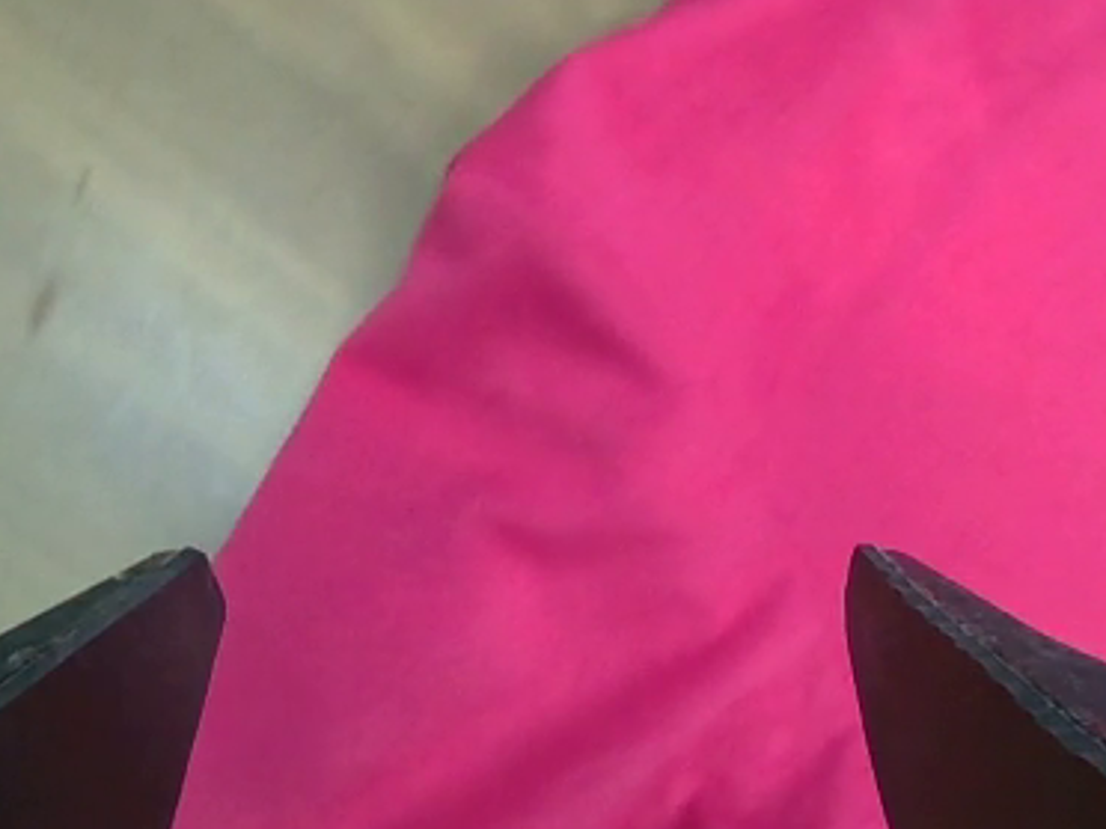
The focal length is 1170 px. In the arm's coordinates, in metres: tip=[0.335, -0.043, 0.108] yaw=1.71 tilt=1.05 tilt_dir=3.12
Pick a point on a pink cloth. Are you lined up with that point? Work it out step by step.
Pink cloth: pixel (1033, 227)
Where the gripper would land if it went straight down: (423, 591)
Gap right in the image ≈ 0.149 m
Gap up in the image ≈ 0.089 m
Image right, in the arm's axes = (cos(yaw), sin(yaw)) = (cos(1.71), sin(1.71)) = (-0.139, 0.990)
Image up, in the arm's axes = (-sin(yaw), cos(yaw)) = (-0.990, -0.139)
Move = gap right · image right + gap up · image up = 0.149 · (-0.139, 0.990) + 0.089 · (-0.990, -0.139) = (-0.109, 0.135) m
Goal = tip + move = (0.335, -0.043) + (-0.109, 0.135) = (0.226, 0.092) m
Length of the move = √((-0.109)² + 0.135²) = 0.174 m
Lined up (within 0.02 m)? 0.174 ≥ 0.02, so no
